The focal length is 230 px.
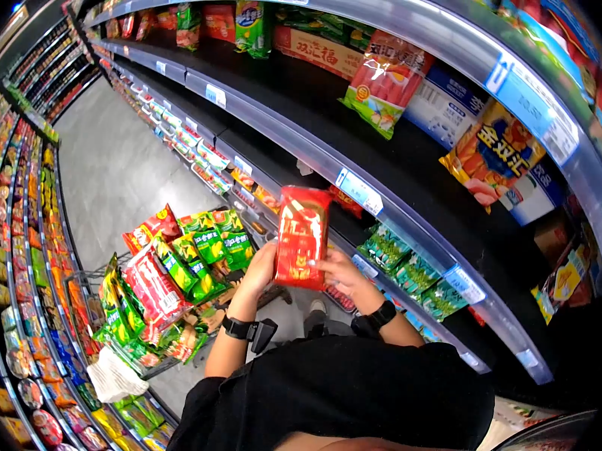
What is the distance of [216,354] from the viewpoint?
1.149 ft

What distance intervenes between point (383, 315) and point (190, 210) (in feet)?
4.932

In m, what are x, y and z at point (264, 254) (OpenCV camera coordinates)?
(-0.067, 0.053, 0.418)

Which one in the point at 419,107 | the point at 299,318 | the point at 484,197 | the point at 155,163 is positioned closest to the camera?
the point at 484,197

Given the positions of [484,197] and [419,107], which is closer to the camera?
[484,197]

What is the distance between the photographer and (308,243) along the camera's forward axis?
45.9cm

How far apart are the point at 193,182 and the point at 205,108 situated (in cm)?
103.4

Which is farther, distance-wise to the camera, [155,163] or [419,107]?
[155,163]

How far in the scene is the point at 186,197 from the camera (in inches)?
62.53

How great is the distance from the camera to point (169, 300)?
17.84 inches

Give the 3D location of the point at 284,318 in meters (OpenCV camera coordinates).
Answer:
(-0.102, 0.574, 1.342)

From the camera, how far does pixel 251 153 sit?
0.668m

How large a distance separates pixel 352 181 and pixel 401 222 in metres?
0.095

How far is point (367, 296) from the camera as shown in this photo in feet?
1.368

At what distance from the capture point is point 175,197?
1591mm

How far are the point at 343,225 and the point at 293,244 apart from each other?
0.754ft

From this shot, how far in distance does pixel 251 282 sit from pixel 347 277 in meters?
0.177

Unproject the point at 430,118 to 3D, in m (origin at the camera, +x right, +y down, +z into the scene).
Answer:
(0.231, -0.189, 0.332)

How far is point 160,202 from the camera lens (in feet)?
5.246

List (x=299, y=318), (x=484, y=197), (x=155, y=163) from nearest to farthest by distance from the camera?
(x=484, y=197) < (x=299, y=318) < (x=155, y=163)

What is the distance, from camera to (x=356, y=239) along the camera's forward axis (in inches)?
24.44

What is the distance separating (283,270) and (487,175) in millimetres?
407
